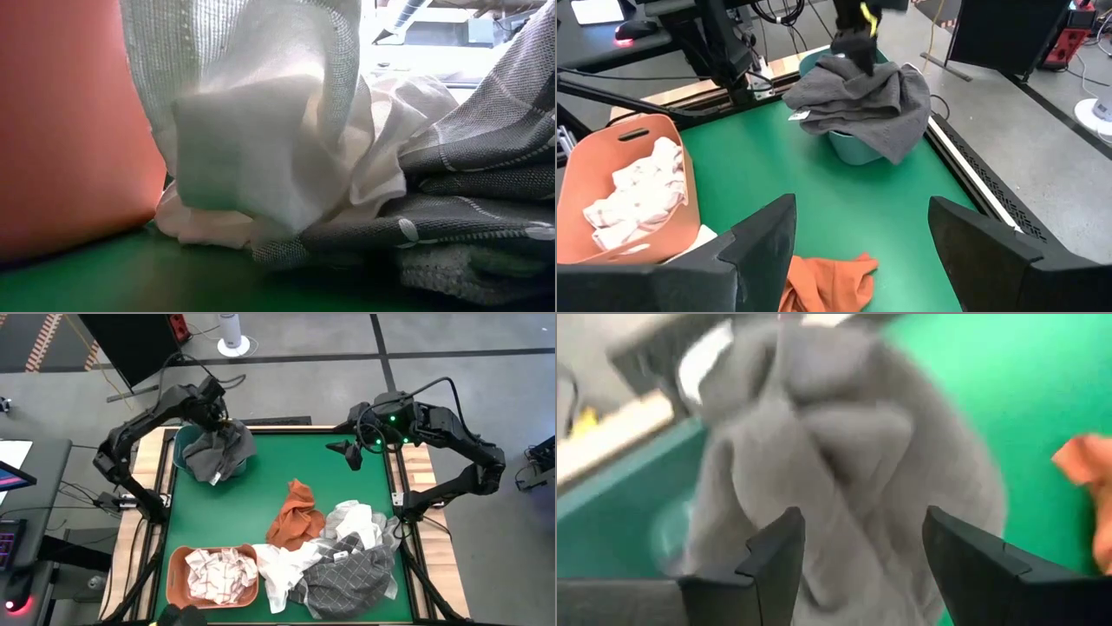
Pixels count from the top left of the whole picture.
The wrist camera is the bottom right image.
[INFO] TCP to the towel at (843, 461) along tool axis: 0.049 m
